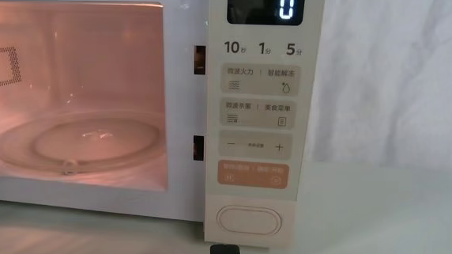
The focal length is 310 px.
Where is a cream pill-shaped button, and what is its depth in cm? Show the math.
Pixel: (236, 218)
Edges: (216, 216), (280, 223)
Apparent size = √((280 − 216)² + (223 − 216)²) = 64 px
Physical size ≈ 5.7 cm
Depth = focal length × physical size / apparent size = 310 × 5.7 / 64 = 27.6 cm
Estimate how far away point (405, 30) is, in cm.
49.9
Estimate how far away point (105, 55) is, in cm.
56.0
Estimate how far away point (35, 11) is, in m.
0.501
